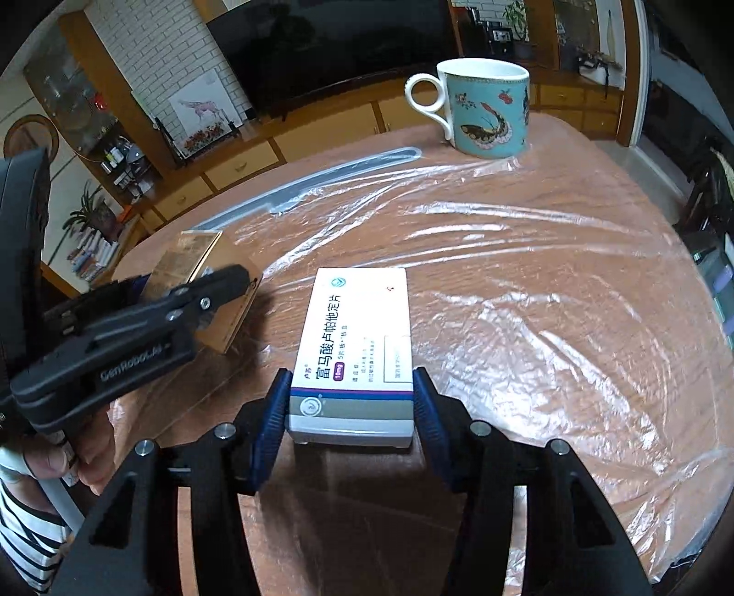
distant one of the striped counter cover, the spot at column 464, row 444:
not visible
distance camera to the spot at column 206, row 150:
140.7 cm
the spot at column 130, row 378 observed depth:
7.4 cm
